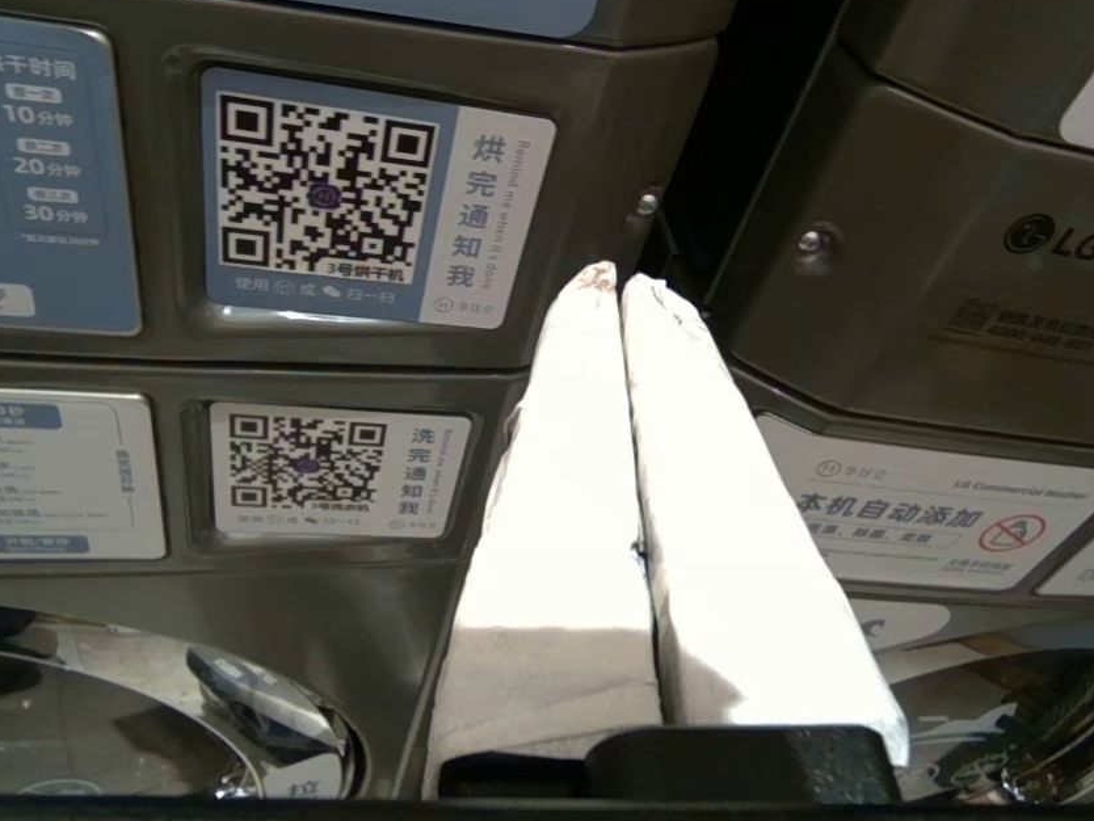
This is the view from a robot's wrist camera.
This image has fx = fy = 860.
### Before the grasp: does the QR code sticker at (325, 169) fit within a 30 millimeters grip aperture?
a) Yes b) No
b)

